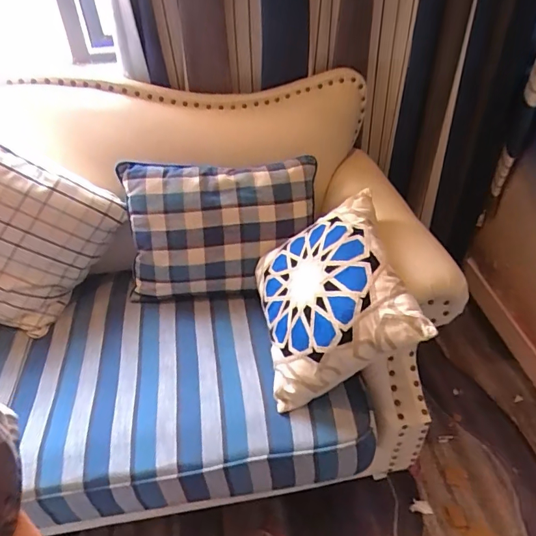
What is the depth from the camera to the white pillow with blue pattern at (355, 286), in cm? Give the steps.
Edges: (277, 407), (436, 327)
Actual size across the line of sight ≈ 39.0 cm
Size in the image = √((436 - 277)² + (407 - 327)²) = 178 px
Focal length ≈ 460 px
Depth = focal length × actual size / size in the image = 460 × 39.0 / 178 = 100.8 cm
